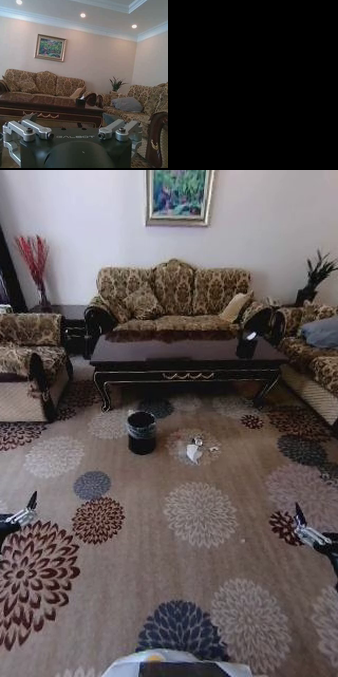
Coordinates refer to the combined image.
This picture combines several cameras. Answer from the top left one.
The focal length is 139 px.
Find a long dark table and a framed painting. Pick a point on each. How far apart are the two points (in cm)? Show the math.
Long dark table: at (37, 104), depth ≈ 172.6 cm
Framed painting: at (50, 47), depth ≈ 378.7 cm
Gap in the image plane ≈ 124.8 cm
Depth gap = 378.7 − 172.6 = 206.1 cm
Straight-line distance = √(gap in the image plane² + depth gap²) = √(124.8² + 206.1²) = 240.9 cm
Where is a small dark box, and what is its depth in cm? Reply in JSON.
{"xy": [80, 102], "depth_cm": 201.7}
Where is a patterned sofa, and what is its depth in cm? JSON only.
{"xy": [41, 85], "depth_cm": 346.8}
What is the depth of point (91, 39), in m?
3.965
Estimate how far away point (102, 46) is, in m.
4.027
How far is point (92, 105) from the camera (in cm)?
221.1
